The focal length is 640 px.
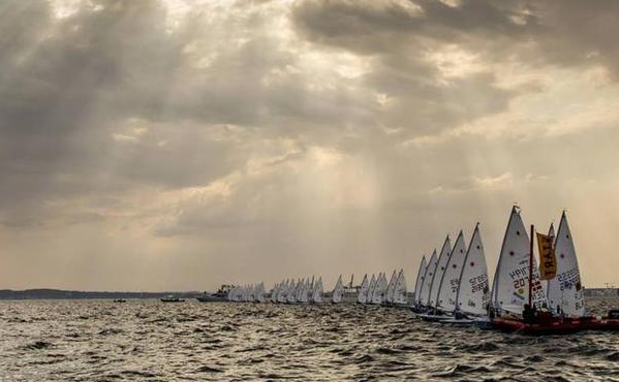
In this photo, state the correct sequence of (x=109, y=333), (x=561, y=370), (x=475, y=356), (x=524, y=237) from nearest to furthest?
1. (x=561, y=370)
2. (x=475, y=356)
3. (x=524, y=237)
4. (x=109, y=333)

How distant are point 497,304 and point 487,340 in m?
7.92

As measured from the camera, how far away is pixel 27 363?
38996mm

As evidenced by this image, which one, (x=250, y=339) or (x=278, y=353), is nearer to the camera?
(x=278, y=353)

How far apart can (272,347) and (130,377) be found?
1813 centimetres

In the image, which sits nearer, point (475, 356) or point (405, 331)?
point (475, 356)

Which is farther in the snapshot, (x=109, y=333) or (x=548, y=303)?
(x=109, y=333)

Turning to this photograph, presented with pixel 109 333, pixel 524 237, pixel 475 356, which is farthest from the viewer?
pixel 109 333

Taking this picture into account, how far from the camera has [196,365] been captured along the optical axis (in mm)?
37155

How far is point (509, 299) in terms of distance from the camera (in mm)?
56143

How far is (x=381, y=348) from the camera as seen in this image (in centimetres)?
4509

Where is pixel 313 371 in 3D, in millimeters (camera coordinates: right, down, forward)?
(219, 9522, 33804)

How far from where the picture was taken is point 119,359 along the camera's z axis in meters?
40.9

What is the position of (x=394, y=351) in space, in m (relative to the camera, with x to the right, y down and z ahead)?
(5.68, 10.77, 42.87)

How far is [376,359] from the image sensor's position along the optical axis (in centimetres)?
3825

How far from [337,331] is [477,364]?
33768 millimetres

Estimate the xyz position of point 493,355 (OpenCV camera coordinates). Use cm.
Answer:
(1133, 1015, 3937)

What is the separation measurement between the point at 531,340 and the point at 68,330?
5172 centimetres

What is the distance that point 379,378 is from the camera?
30.4 meters

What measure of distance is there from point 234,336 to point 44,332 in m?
22.6

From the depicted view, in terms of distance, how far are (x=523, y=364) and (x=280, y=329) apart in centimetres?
4297

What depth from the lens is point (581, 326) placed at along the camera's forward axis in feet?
176

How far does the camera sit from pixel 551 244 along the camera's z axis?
181 ft
